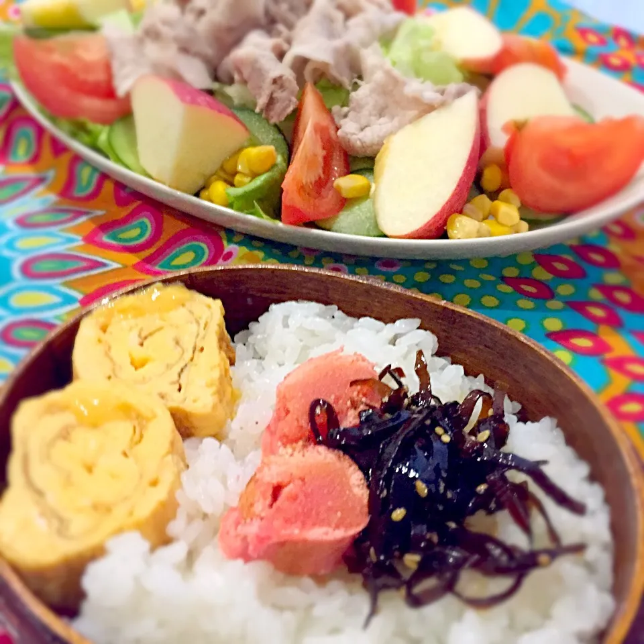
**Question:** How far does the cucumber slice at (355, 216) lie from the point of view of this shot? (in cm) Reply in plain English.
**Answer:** Estimated at 34 cm.

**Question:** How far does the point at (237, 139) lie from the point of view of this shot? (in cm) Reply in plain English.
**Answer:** Estimated at 35 cm.

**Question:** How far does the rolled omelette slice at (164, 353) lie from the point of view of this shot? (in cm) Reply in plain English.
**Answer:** Estimated at 25 cm.

